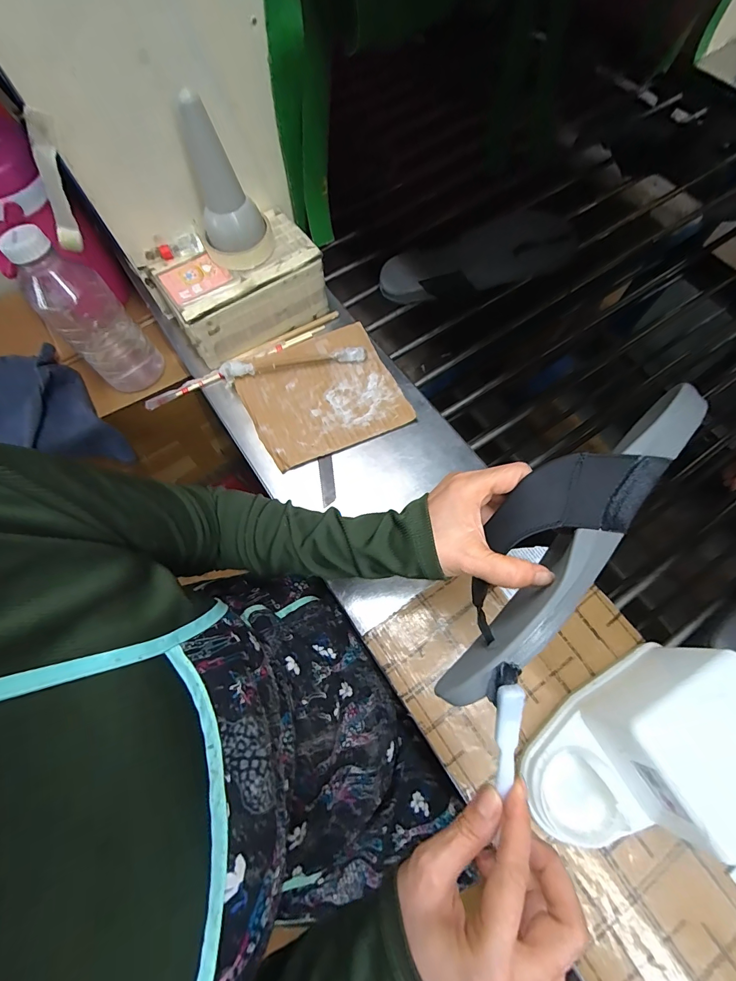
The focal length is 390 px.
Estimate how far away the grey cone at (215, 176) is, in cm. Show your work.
Edges: (180, 93), (269, 259)
Actual size ≈ 20.0 cm
Size in pixels = sqrt((269 - 180)^2 + (259 - 93)^2) = 188 px
Distance = focal length * actual size / size in pixels = 390 * 20.0 / 188 = 41.5 cm
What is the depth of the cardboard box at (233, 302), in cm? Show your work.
Edges: (163, 312), (312, 241)
Actual size ≈ 21.7 cm
Size in pixels = sqrt((312 - 163)^2 + (312 - 241)^2) = 165 px
Distance = focal length * actual size / size in pixels = 390 * 21.7 / 165 = 51.3 cm
